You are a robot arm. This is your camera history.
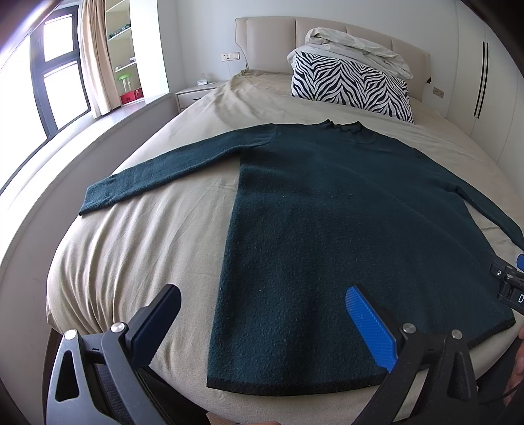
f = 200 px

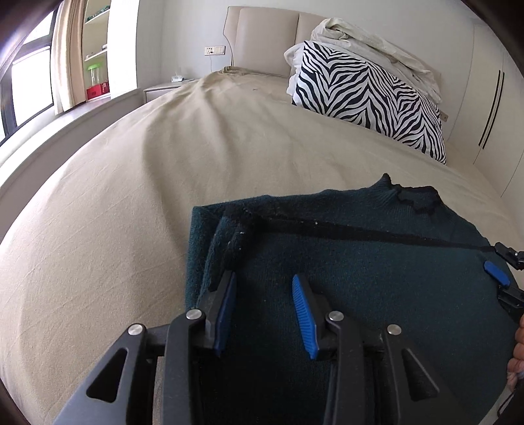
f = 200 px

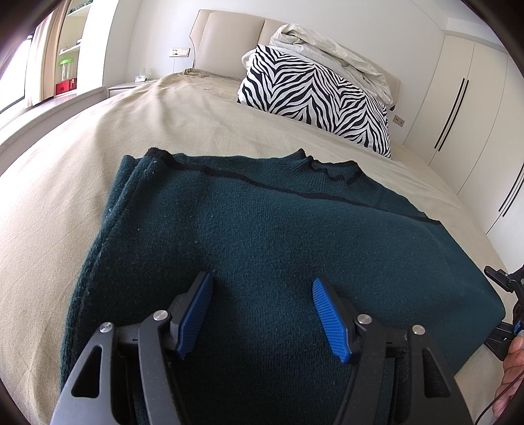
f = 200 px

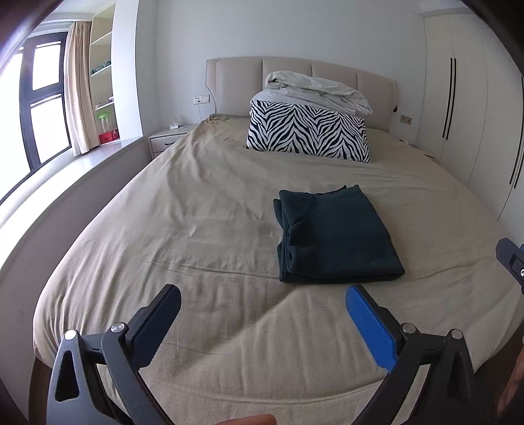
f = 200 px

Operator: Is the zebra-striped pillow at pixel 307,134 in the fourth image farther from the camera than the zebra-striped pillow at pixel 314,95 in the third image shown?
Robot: Yes
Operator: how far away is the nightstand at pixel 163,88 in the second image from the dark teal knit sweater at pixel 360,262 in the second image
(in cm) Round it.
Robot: 149
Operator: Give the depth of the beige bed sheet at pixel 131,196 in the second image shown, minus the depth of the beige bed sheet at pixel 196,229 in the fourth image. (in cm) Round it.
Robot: -26
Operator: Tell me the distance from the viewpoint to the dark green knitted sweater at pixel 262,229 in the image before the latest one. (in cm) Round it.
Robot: 13
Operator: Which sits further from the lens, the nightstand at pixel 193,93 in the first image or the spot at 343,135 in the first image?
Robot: nightstand at pixel 193,93 in the first image
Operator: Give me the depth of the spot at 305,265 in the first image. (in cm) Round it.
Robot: 20
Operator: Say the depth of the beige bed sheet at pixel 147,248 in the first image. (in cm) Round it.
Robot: 22
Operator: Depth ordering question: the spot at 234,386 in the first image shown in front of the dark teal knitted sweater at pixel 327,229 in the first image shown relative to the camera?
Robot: Yes
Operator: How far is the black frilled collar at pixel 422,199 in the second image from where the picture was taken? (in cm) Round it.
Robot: 19
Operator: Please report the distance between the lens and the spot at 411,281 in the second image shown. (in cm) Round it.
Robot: 12
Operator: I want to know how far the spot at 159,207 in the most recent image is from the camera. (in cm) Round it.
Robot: 46
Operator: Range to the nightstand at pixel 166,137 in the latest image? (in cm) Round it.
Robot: 148
